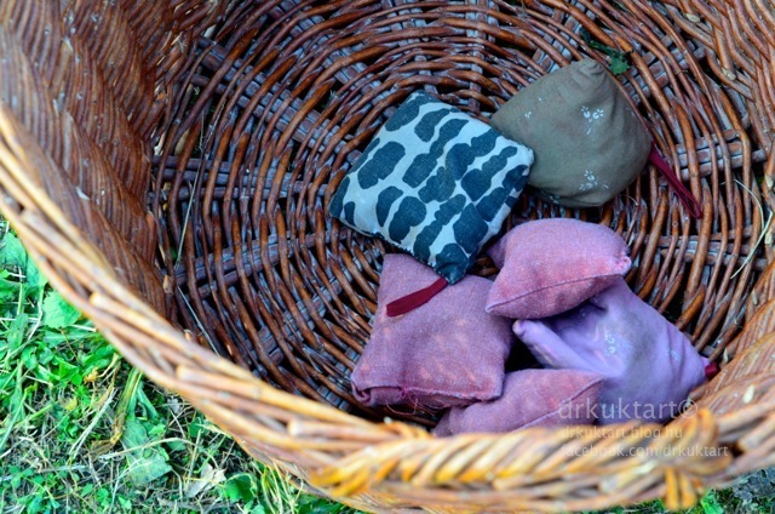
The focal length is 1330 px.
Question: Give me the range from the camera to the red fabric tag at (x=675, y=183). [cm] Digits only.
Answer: 89.6

